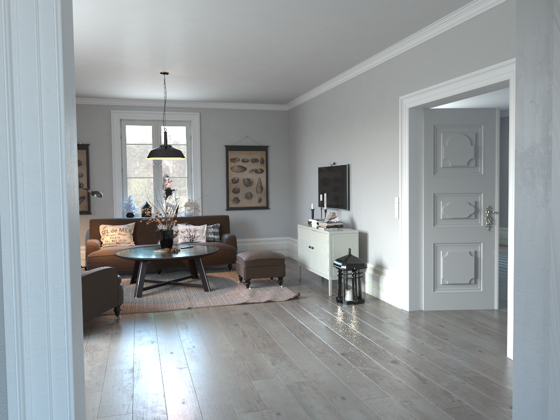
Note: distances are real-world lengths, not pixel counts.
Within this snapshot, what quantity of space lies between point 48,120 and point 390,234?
181 inches

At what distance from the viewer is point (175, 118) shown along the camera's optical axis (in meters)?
8.21

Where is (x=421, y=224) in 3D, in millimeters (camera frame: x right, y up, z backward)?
(1456, -181, -4976)

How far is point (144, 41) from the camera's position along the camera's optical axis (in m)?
4.78

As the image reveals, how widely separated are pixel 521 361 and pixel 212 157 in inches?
281

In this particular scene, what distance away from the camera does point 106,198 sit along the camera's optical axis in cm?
796

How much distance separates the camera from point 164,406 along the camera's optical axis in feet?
9.53

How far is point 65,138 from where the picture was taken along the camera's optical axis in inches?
43.9

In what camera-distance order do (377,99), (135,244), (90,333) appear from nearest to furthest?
1. (90,333)
2. (377,99)
3. (135,244)

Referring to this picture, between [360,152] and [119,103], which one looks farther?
[119,103]

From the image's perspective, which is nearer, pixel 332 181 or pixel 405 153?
pixel 405 153

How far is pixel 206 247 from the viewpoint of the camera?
6490mm

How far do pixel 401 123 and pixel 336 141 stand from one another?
179cm

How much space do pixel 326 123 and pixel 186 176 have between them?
274 centimetres

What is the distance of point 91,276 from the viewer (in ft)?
14.5

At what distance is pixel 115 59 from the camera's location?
5.42m

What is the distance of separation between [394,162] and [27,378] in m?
4.57

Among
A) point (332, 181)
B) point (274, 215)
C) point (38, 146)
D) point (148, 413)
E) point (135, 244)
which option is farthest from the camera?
point (274, 215)

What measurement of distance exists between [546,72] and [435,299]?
3746 millimetres

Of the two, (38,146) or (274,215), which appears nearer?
(38,146)

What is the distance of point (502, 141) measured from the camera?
33.1 feet

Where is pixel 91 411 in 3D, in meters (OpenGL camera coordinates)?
(-1.11, -1.20, -2.85)

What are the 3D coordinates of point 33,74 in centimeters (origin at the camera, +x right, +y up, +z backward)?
(-55, 29, -108)
